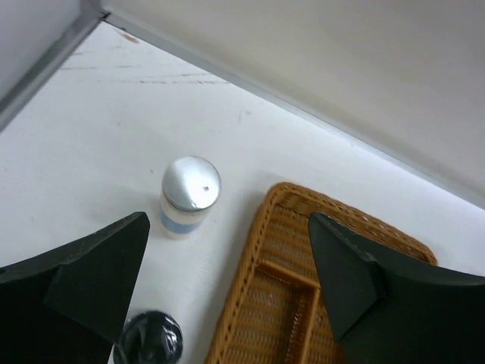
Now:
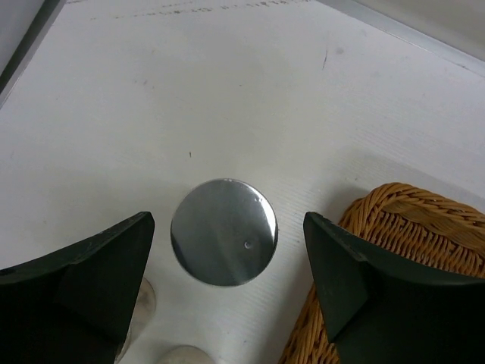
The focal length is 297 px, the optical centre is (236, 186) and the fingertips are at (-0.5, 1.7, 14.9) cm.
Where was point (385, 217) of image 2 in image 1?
[283, 211]
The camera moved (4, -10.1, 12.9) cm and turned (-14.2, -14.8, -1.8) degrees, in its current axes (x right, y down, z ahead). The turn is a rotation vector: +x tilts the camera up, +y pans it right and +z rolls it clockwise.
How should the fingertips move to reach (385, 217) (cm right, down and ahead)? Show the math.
Same point in image 1: (283, 211)
Lens distortion: small
With the camera's turn undone = (283, 211) rotated by (14.2, 14.8, 1.8) degrees = (369, 138)
Parallax in y = 138 - 217 = -79 px
Pixels from centre = 138 - 186 = -48 px
Depth = (focal length * move down - pixels from centre * move ahead) / parallax = (297 * (-10.1) - (-48) * 12.9) / (-79) = (-2999.7 - (-619.2)) / (-79) = -2380.5 / (-79) = 30.1 cm
Right of the camera = (x - centre x) * depth / focal length = (385 - 236) * 30.1 / 297 = 15.1 cm
Down from the camera = (y - centre y) * depth / focal length = (217 - 186) * 30.1 / 297 = 3.1 cm
From the fingertips = (right, down, depth) - fingertips = (15.1, 3.1, 30.1) - (-0.5, 1.7, 14.9) = (15.6, 1.4, 15.2) cm
Would the fingertips close on that exact spot? no
